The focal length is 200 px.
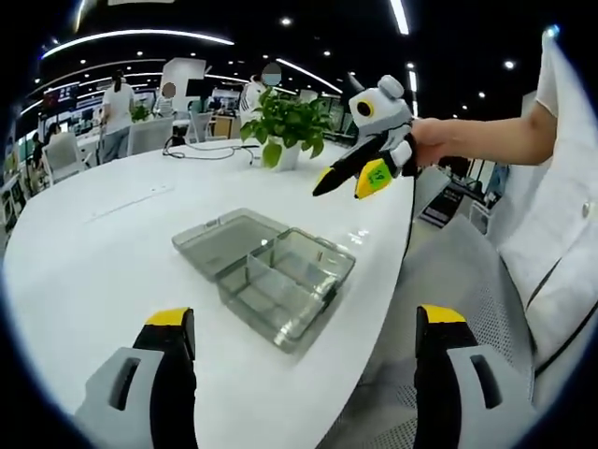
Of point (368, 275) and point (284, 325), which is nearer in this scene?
point (284, 325)

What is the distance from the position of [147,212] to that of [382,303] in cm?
50.1

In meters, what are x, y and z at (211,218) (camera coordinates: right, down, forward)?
(-0.190, -0.010, 0.379)

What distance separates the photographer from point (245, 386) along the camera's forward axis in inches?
5.45

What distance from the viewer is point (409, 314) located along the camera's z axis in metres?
0.239

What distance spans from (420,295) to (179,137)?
10.089 ft

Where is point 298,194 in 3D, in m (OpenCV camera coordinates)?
(-0.014, -0.085, 0.572)

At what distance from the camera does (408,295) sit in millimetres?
276

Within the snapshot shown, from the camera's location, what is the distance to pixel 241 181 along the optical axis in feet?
1.896

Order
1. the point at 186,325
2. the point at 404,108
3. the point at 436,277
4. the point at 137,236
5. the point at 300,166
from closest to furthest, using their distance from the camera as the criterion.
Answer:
the point at 186,325 → the point at 404,108 → the point at 436,277 → the point at 137,236 → the point at 300,166

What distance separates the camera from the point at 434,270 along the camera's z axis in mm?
263

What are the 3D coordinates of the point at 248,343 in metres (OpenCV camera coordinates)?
(-0.061, 0.134, 0.184)

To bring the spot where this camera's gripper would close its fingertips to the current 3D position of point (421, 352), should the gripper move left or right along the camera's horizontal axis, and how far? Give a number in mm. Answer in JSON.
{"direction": "right", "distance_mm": 53}

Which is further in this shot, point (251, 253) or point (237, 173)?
point (237, 173)

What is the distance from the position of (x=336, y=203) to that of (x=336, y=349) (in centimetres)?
42.5

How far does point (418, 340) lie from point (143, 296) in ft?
0.977

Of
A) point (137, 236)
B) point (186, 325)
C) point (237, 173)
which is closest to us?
point (186, 325)

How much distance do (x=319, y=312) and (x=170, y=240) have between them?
277 millimetres

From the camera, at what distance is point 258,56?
3.708m

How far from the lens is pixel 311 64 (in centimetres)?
382.8

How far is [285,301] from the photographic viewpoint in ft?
0.799

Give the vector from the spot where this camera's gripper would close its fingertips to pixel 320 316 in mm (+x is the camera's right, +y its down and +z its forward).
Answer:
(20, 64, 122)

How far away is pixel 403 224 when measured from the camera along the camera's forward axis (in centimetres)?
53.2

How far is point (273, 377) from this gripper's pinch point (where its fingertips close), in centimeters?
11.2

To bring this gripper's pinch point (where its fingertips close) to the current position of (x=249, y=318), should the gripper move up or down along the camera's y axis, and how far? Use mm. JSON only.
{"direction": "down", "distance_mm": 57}

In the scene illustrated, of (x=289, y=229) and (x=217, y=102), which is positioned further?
(x=217, y=102)

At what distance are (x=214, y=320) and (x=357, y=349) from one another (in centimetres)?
17.6
